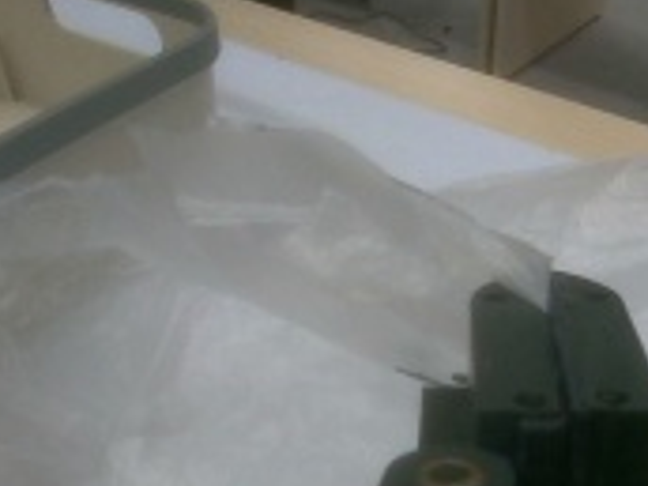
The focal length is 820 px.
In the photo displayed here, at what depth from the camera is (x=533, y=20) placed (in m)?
1.968

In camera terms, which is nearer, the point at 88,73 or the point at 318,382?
the point at 318,382

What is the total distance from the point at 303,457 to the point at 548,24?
1.942 metres

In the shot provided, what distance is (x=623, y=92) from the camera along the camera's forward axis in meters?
1.954

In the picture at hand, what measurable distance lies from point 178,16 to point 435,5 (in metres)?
1.999

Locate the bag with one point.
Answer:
(137, 288)

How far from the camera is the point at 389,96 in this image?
509 millimetres

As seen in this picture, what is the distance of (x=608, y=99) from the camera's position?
76.13 inches

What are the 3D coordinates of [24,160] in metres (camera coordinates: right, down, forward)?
(-0.107, -0.030, 0.325)

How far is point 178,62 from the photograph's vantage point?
0.371 m

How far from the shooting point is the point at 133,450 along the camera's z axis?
11.88 inches

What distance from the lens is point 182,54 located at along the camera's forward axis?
0.370m

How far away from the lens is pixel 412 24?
2202 millimetres

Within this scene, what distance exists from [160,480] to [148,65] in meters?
0.169

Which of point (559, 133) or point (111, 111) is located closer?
point (111, 111)

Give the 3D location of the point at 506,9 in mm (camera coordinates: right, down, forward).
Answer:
(418, -530, 1845)
